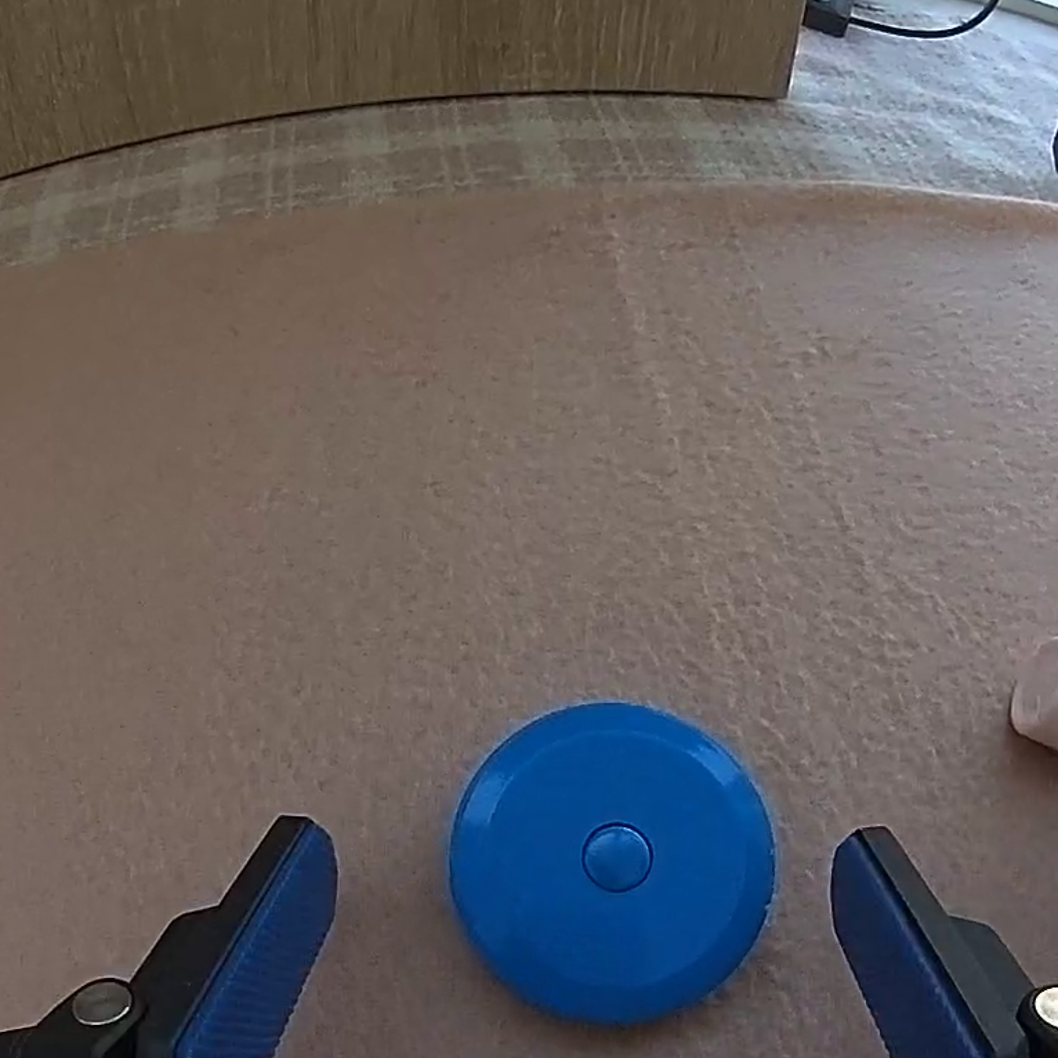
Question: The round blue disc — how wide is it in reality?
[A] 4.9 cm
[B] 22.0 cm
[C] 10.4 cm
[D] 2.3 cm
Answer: A

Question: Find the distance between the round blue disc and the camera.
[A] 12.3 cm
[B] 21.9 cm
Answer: A

